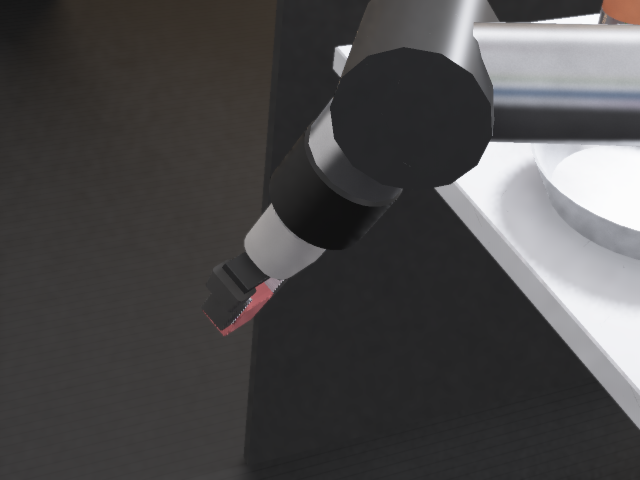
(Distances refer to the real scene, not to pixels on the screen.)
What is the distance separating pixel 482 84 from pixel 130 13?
8.496 feet

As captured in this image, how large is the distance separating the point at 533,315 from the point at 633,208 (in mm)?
861

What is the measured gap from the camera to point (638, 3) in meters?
1.207

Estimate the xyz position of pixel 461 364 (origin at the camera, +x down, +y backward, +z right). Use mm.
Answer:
(203, -1950, 230)

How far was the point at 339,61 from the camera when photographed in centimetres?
131.6

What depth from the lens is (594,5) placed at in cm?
160.9

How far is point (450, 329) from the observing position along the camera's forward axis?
1887 millimetres

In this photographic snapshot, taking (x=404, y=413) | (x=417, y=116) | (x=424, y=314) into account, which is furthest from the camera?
(x=404, y=413)

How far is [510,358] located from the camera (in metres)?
1.994

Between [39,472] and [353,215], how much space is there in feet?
4.195

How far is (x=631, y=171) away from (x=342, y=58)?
341mm

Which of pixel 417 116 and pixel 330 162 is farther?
pixel 330 162

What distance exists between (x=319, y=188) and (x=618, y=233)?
0.423 metres

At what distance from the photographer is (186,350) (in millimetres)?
2083

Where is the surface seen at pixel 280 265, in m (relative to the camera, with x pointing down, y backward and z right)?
(0.016, -0.742, -0.024)

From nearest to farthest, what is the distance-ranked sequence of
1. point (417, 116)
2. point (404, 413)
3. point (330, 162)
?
point (417, 116) → point (330, 162) → point (404, 413)

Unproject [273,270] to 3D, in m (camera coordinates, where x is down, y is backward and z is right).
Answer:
(0.019, -0.746, -0.029)

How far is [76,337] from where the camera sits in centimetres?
208.4

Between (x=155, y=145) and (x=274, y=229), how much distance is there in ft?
6.252

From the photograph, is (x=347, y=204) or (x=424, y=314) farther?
(x=424, y=314)

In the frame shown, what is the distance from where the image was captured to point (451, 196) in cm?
113.3

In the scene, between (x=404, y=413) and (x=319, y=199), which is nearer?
(x=319, y=199)

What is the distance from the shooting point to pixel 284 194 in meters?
0.709
